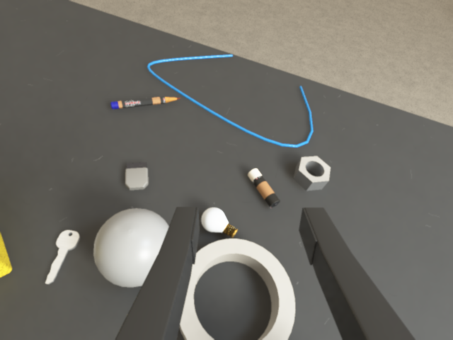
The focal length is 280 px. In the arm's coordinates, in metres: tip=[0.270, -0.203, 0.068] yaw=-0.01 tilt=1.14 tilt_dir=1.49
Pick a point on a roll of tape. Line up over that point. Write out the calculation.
Roll of tape: pixel (258, 264)
Spot straight below the gripper: (210, 296)
Offset right in the picture ~ 0.044 m
Offset up in the picture ~ 0.026 m
Picture right, in the arm's axes = (cos(yaw), sin(yaw)) = (cos(-0.01), sin(-0.01)) = (1.000, -0.010)
Picture up, in the arm's axes = (-sin(yaw), cos(yaw)) = (0.010, 1.000)
Move = offset right * picture right + offset up * picture up = 0.044 * (1.000, -0.010) + 0.026 * (0.010, 1.000) = (0.044, 0.026) m
Target = tip + move = (0.270, -0.203) + (0.044, 0.026) = (0.314, -0.177) m
Length of the move = sqrt(0.044**2 + 0.026**2) = 0.051 m
Already lined up (within 0.02 m)? 0.051 >= 0.02, so no
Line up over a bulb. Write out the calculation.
Bulb: pixel (217, 222)
Spot straight below the gripper: (210, 296)
Offset right in the picture ~ 0.002 m
Offset up in the picture ~ 0.066 m
Picture right, in the arm's axes = (cos(yaw), sin(yaw)) = (cos(-0.01), sin(-0.01)) = (1.000, -0.010)
Picture up, in the arm's axes = (-sin(yaw), cos(yaw)) = (0.010, 1.000)
Move = offset right * picture right + offset up * picture up = 0.002 * (1.000, -0.010) + 0.066 * (0.010, 1.000) = (0.003, 0.066) m
Target = tip + move = (0.270, -0.203) + (0.003, 0.066) = (0.273, -0.137) m
Length of the move = sqrt(0.003**2 + 0.066**2) = 0.066 m
Already lined up (within 0.02 m)? 0.066 >= 0.02, so no
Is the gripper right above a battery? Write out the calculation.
Battery: pixel (263, 188)
Spot straight below the gripper: (210, 296)
Offset right in the picture ~ 0.057 m
Offset up in the picture ~ 0.119 m
Picture right, in the arm's axes = (cos(yaw), sin(yaw)) = (cos(-0.01), sin(-0.01)) = (1.000, -0.010)
Picture up, in the arm's axes = (-sin(yaw), cos(yaw)) = (0.010, 1.000)
Move = offset right * picture right + offset up * picture up = 0.057 * (1.000, -0.010) + 0.119 * (0.010, 1.000) = (0.058, 0.118) m
Target = tip + move = (0.270, -0.203) + (0.058, 0.118) = (0.328, -0.085) m
Length of the move = sqrt(0.058**2 + 0.118**2) = 0.131 m
Lined up (within 0.02 m)? 0.131 >= 0.02, so no
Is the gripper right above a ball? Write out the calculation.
Ball: pixel (129, 246)
Spot straight below the gripper: (210, 296)
Offset right in the picture ~ -0.070 m
Offset up in the picture ~ 0.020 m
Picture right, in the arm's axes = (cos(yaw), sin(yaw)) = (cos(-0.01), sin(-0.01)) = (1.000, -0.010)
Picture up, in the arm's axes = (-sin(yaw), cos(yaw)) = (0.010, 1.000)
Move = offset right * picture right + offset up * picture up = -0.070 * (1.000, -0.010) + 0.020 * (0.010, 1.000) = (-0.070, 0.021) m
Target = tip + move = (0.270, -0.203) + (-0.070, 0.021) = (0.200, -0.182) m
Length of the move = sqrt((-0.070)**2 + 0.021**2) = 0.073 m
Lined up (within 0.02 m)? 0.073 >= 0.02, so no
